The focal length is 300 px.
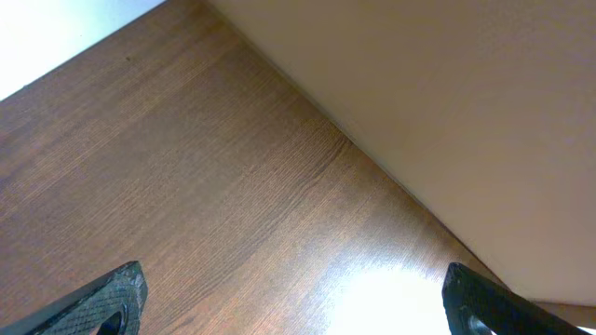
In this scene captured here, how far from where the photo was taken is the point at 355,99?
1.505 feet

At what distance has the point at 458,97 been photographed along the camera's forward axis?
33.6cm

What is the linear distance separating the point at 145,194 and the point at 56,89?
0.220 meters

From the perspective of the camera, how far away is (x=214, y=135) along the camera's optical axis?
1.612 ft

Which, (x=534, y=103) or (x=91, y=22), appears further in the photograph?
(x=91, y=22)

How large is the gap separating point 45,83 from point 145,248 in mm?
304

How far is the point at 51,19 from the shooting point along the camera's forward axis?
0.407m

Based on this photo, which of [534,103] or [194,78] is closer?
[534,103]

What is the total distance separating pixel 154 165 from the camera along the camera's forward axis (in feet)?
1.509

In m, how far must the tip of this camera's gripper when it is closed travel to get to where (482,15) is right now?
0.292

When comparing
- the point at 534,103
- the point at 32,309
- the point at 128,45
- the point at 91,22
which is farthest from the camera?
the point at 128,45

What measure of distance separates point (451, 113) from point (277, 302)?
347 mm

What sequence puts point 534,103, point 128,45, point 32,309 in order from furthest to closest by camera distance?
point 128,45 > point 32,309 > point 534,103

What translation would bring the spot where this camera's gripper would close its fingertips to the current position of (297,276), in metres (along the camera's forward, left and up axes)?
(0.362, -0.004, -0.132)

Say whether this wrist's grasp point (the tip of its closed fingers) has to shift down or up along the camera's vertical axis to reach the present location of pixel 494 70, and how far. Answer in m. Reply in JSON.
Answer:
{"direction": "up", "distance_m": 0.128}

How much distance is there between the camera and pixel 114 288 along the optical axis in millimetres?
79

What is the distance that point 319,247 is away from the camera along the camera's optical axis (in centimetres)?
47.5

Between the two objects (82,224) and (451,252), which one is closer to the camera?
(82,224)

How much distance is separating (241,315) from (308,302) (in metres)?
0.099

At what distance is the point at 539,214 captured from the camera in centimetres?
37.1

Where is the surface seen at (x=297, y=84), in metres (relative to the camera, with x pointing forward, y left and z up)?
(0.535, -0.004, 0.145)

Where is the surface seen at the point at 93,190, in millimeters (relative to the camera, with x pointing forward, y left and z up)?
(434, 292, -35)

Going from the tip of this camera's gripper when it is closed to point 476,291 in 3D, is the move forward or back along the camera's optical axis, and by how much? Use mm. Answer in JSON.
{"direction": "back", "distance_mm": 17}

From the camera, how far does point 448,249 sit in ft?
1.702

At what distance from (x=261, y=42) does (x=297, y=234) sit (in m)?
0.333

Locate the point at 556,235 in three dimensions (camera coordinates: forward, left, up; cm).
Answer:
(37.6, -32.8, -8.8)

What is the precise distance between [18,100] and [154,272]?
1.083 feet
